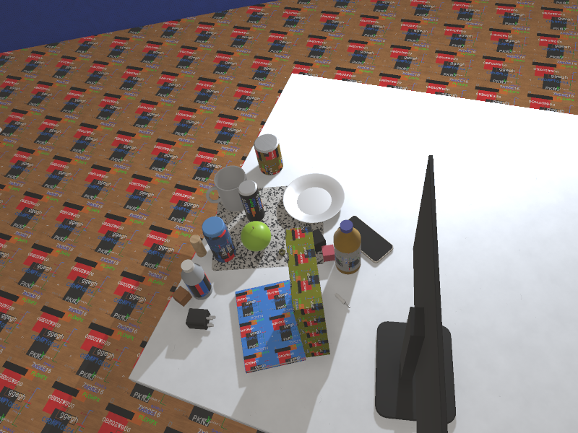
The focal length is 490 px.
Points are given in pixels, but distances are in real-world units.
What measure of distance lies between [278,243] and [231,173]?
254 millimetres

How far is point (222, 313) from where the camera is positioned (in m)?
1.240

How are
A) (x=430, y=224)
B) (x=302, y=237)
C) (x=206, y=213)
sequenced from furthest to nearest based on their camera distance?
(x=206, y=213), (x=302, y=237), (x=430, y=224)

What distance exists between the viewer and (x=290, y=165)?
4.909ft

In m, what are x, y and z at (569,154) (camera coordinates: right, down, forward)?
(0.805, -0.179, 1.393)

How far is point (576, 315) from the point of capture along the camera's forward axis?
112.9 centimetres

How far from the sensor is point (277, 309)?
1.210 meters

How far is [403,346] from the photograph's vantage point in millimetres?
1027

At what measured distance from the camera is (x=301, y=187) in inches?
56.32

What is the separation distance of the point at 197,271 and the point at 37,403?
1.416m

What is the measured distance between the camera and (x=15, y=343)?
2.270m

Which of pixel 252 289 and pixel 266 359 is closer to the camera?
pixel 266 359

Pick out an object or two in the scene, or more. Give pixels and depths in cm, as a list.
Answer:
- block (328,252): 126.7 cm
- phone (371,241): 129.8 cm
- mug (228,182): 144.0 cm
- can (269,154): 140.4 cm

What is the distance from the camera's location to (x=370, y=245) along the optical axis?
4.240 ft

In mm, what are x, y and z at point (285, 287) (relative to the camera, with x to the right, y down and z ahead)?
(-8, 182, 1243)

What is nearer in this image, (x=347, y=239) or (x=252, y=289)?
(x=347, y=239)

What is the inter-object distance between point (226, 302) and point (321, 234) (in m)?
0.306

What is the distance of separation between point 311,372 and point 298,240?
33.3cm
